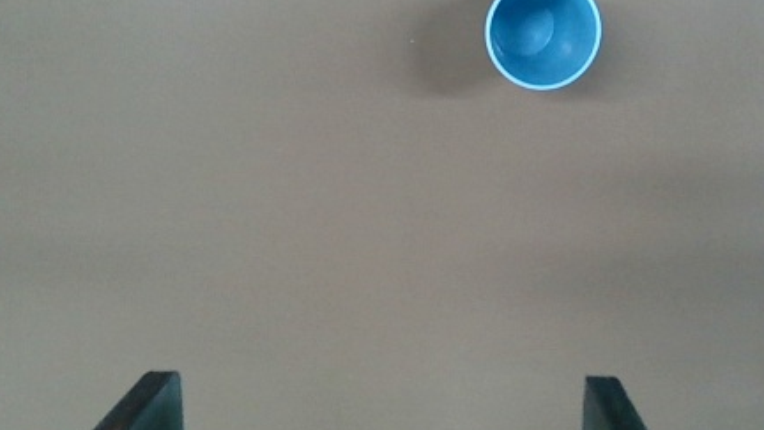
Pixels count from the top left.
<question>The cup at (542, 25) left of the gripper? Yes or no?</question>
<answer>no</answer>
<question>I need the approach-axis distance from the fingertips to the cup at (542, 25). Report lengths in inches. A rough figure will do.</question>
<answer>Around 16 in to go.</answer>
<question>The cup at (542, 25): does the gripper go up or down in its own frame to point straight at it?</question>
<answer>Move up.</answer>
